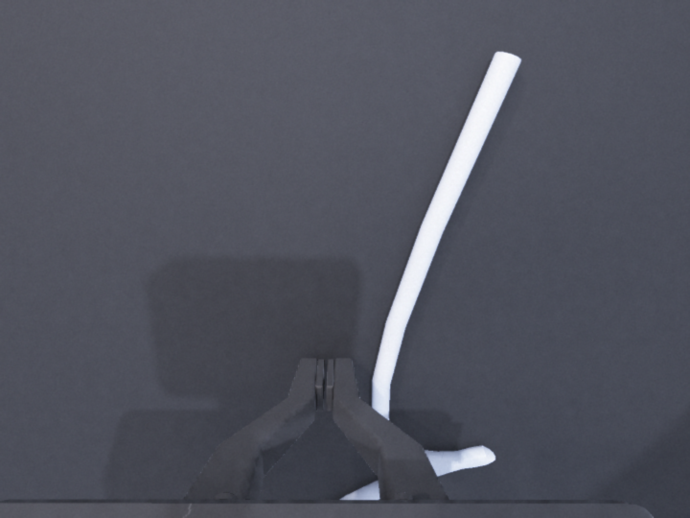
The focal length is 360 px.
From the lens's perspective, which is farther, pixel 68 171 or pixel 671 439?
pixel 671 439

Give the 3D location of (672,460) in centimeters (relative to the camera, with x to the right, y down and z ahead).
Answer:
(14.8, 9.1, 16.5)

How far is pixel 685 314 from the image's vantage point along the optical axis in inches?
5.20

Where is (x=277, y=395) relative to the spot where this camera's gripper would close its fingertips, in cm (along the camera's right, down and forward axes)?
(-2.0, 1.3, 1.1)

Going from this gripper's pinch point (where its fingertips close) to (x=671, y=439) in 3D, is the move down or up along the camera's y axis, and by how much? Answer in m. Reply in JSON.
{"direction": "down", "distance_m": 0.039}

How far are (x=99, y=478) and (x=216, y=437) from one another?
5.9 centimetres

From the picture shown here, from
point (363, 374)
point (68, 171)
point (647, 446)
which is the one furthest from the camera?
point (647, 446)

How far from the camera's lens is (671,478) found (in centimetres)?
17.0

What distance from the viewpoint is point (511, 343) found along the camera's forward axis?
13.6 cm

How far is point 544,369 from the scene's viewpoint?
0.141 meters

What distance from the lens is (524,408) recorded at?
149 mm

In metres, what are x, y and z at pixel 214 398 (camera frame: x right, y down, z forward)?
(-0.051, 0.055, 0.143)

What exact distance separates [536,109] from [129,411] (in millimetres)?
177

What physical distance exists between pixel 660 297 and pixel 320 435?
0.138m

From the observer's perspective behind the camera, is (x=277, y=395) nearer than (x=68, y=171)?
No

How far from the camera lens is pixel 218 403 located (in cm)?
14.4

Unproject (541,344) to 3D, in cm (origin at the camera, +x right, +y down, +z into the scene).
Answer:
(7.4, 3.2, 13.6)

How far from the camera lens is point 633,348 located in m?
0.138

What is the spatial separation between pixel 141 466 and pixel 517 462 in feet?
0.541

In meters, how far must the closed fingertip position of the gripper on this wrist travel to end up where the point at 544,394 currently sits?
0.089

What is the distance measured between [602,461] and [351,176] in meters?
0.172

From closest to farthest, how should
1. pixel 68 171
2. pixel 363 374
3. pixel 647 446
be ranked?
pixel 68 171
pixel 363 374
pixel 647 446

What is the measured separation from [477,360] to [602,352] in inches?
1.87

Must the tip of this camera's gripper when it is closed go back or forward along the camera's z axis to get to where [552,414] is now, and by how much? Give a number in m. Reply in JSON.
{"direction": "forward", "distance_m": 0.019}

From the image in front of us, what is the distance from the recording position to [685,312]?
0.432ft

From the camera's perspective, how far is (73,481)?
160 mm
